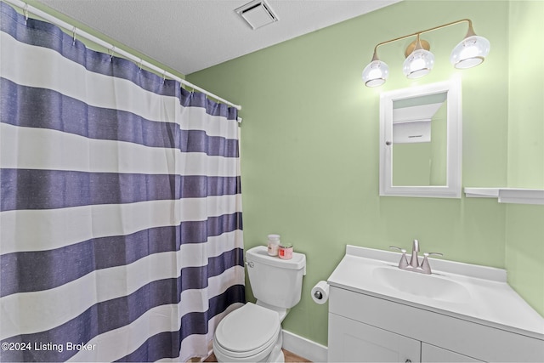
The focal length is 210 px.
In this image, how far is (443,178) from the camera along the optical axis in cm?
114

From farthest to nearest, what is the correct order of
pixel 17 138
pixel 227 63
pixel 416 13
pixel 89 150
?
1. pixel 227 63
2. pixel 416 13
3. pixel 89 150
4. pixel 17 138

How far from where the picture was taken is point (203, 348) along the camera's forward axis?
1.50 metres

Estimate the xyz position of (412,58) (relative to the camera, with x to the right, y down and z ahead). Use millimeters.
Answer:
(731, -640, 1098)

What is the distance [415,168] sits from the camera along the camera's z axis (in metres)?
1.21

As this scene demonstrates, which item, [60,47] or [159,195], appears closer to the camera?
[60,47]

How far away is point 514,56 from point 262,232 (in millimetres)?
1762

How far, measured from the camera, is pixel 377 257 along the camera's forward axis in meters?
1.30

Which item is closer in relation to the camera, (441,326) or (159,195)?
(441,326)

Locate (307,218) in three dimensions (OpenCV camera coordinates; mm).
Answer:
(261, 270, 1563)

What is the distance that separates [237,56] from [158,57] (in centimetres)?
69

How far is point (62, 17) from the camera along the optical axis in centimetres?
136

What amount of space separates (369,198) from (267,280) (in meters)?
0.91

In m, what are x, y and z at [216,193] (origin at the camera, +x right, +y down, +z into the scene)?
(-0.43, 0.09, 1.65)

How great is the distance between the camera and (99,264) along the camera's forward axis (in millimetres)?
1040

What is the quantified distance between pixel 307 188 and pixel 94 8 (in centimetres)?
180

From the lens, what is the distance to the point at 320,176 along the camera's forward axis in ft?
4.94

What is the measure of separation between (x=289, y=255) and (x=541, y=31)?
1607 millimetres

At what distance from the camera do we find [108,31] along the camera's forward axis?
1.53 meters

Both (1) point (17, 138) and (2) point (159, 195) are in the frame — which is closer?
(1) point (17, 138)

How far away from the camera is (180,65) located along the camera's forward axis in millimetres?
1996

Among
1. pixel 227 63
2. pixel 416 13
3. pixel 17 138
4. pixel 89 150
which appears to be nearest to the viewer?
pixel 17 138

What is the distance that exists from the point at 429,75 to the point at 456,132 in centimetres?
35
